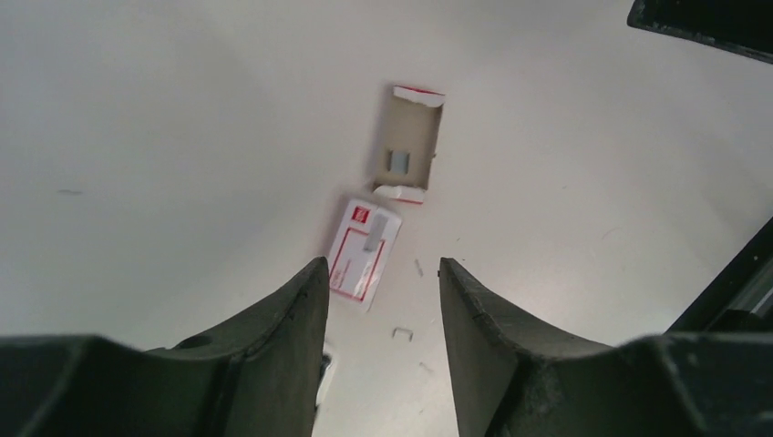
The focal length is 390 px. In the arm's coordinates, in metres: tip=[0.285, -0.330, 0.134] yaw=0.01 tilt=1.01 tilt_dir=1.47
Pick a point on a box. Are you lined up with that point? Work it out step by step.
Box: pixel (368, 227)
Where the gripper would land if lowered straight down: (358, 268)
Gap right in the picture ≈ 0.006 m
Gap up in the picture ≈ 0.026 m
Picture right, in the arm's axes = (cos(yaw), sin(yaw)) = (cos(0.01), sin(0.01)) = (1.000, 0.010)
Picture up, in the arm's axes = (-sin(yaw), cos(yaw)) = (-0.010, 1.000)
Move = gap right × picture right + gap up × picture up = 0.006 × (1.000, 0.010) + 0.026 × (-0.010, 1.000) = (0.006, 0.026) m
Target = tip + move = (0.285, -0.330) + (0.006, 0.026) = (0.291, -0.304) m
Distance to move = √(0.006² + 0.026²) = 0.027 m
Lined up (within 0.02 m)? 0.027 ≥ 0.02, so no
